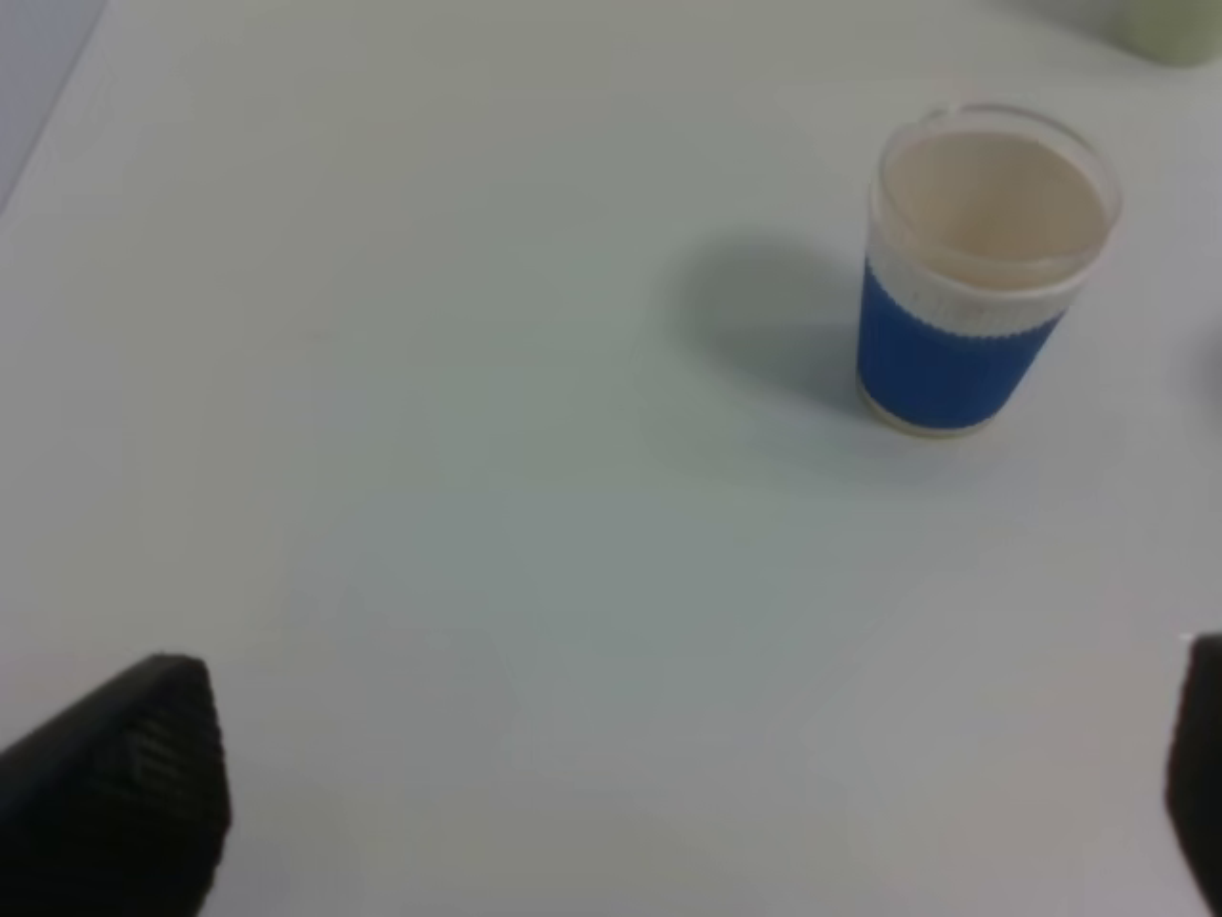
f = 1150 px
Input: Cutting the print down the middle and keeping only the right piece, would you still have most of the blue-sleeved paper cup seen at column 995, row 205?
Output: yes
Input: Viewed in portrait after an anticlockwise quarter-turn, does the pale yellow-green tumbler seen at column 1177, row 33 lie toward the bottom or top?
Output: top
